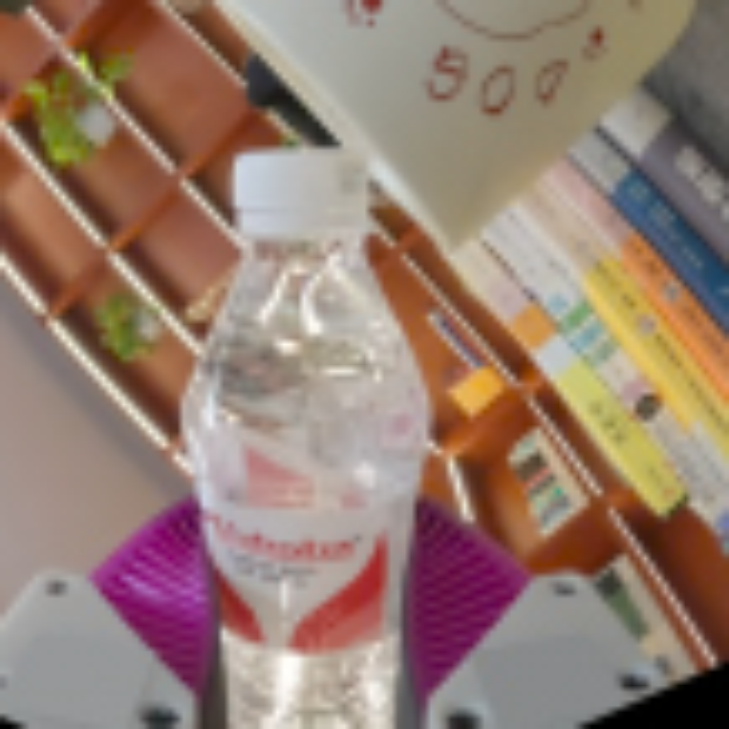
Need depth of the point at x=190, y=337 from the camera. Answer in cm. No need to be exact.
233 cm
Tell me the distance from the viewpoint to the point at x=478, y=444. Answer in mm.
2609 mm
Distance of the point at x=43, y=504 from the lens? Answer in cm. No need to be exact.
186 cm
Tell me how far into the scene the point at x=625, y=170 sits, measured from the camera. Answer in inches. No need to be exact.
9 in
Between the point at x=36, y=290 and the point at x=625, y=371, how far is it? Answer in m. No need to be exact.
2.57 m
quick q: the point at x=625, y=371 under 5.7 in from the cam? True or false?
false
